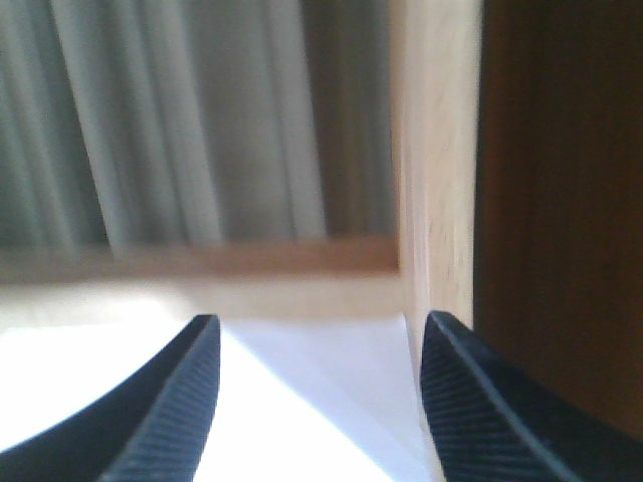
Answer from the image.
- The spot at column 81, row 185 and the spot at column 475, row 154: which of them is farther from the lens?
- Out of the spot at column 81, row 185 and the spot at column 475, row 154, the one further from the camera is the spot at column 81, row 185.
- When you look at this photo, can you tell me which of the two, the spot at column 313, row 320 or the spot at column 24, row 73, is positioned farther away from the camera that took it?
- In this photo, of the spot at column 313, row 320 and the spot at column 24, row 73, the more distant one is the spot at column 24, row 73.
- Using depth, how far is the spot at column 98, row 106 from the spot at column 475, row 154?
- A string stretched from the spot at column 98, row 106 to the spot at column 475, row 154 would measure 20.6in.
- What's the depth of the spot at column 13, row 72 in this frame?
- The distance between the camera and the spot at column 13, row 72 comes out to 23.2in.
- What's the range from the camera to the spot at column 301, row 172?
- Looking through the camera, the spot at column 301, row 172 is about 24.3in away.
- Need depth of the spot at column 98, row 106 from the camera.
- The estimated depth of the spot at column 98, row 106 from the camera is 23.1in.
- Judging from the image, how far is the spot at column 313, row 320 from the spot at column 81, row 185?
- The distance from the spot at column 313, row 320 to the spot at column 81, row 185 is 14.8in.
